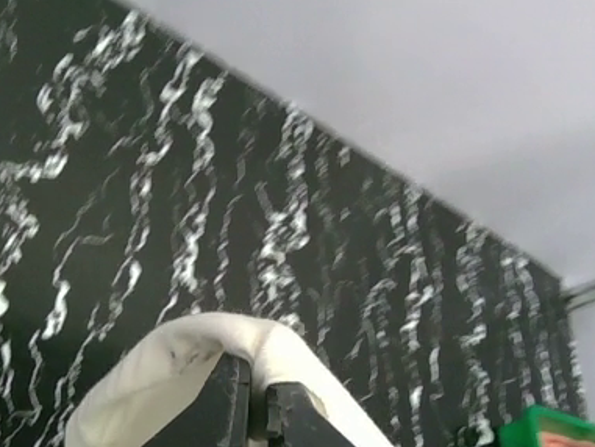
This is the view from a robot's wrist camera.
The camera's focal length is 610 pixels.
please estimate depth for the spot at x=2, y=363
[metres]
About 0.448 metres
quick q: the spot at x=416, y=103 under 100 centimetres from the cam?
Yes
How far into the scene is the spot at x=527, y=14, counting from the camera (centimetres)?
About 70.2 centimetres
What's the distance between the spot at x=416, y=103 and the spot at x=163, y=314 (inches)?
About 17.6 inches
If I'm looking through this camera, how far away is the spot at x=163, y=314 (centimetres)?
About 55.7 centimetres
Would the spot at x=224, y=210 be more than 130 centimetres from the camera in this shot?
No
